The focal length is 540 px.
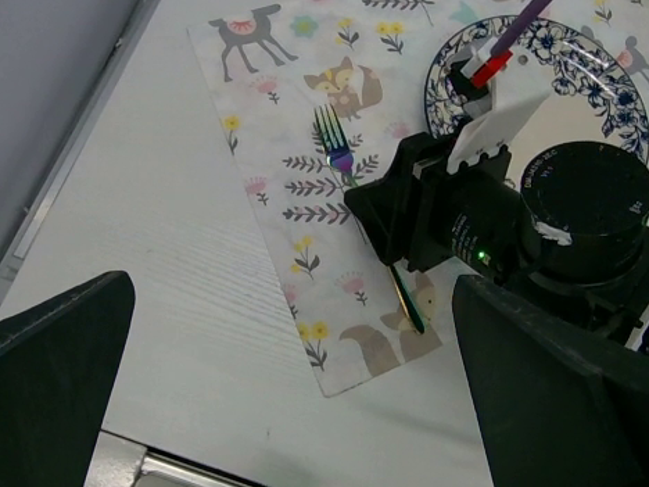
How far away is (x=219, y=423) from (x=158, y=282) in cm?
11.8

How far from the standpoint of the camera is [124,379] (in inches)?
16.03

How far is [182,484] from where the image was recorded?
0.396 metres

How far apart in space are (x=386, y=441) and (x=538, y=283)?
0.650 ft

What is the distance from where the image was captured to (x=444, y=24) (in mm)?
527

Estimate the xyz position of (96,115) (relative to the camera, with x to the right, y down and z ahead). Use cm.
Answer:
(-19.9, -11.1, 46.2)

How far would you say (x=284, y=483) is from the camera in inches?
15.82

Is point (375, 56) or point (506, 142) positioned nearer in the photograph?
point (506, 142)

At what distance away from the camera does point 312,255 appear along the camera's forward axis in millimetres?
448

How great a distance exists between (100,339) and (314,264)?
1.063 feet

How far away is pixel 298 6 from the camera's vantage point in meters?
0.512

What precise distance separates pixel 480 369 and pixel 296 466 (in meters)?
0.313

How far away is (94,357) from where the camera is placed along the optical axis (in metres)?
0.123

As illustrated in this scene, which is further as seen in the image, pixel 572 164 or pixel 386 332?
pixel 386 332

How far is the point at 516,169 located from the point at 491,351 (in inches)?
15.77

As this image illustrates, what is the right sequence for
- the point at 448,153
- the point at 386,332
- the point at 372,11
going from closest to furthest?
the point at 448,153, the point at 386,332, the point at 372,11

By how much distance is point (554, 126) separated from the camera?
507 millimetres

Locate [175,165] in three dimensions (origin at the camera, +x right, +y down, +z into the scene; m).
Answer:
(-0.127, -0.066, 0.455)

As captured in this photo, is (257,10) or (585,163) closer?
(585,163)

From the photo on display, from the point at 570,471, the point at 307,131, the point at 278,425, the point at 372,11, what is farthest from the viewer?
the point at 372,11

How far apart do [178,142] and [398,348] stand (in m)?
0.253

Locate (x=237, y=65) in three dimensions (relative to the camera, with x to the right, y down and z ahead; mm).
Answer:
(-79, -162, 486)

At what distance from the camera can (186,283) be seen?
43.1 centimetres
